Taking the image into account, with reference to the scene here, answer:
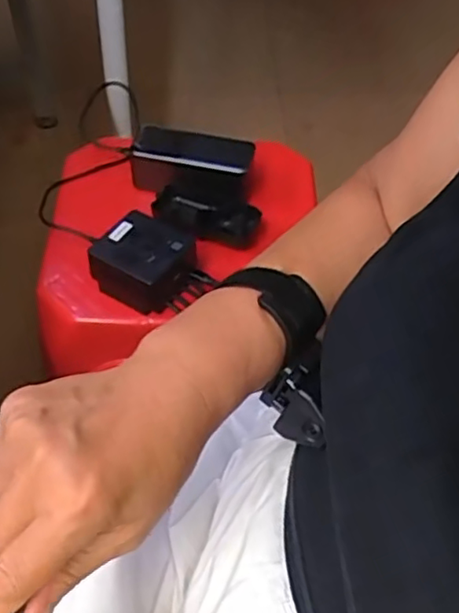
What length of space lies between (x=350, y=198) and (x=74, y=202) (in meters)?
0.40

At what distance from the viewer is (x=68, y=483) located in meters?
0.24

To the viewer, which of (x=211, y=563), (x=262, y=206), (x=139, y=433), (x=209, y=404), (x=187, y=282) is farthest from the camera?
(x=262, y=206)

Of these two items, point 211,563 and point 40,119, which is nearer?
point 211,563

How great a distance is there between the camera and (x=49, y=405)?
0.27 meters

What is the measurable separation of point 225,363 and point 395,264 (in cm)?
9.4

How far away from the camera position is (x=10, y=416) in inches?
10.30

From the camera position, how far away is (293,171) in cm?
71.5

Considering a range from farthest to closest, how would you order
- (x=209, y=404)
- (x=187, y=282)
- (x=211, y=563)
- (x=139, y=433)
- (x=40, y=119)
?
(x=40, y=119) > (x=187, y=282) > (x=211, y=563) > (x=209, y=404) > (x=139, y=433)

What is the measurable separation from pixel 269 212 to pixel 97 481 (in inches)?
18.56

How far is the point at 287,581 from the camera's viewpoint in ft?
1.02

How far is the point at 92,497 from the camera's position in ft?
0.79

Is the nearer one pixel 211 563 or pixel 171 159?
pixel 211 563

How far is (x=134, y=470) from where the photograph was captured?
255mm

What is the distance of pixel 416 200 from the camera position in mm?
356

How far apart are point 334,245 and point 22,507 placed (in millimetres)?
226

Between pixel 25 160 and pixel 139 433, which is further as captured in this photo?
pixel 25 160

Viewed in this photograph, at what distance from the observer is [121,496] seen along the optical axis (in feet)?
0.82

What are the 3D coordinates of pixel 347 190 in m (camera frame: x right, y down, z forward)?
(0.075, -0.073, 0.407)

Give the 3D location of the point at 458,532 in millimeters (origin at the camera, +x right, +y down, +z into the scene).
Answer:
(79, 77, 208)

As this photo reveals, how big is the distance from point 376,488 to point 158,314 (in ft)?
1.26

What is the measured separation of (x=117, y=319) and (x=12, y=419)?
338 millimetres

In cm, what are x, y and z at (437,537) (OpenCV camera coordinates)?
(7.2, 8.0, 21.0)
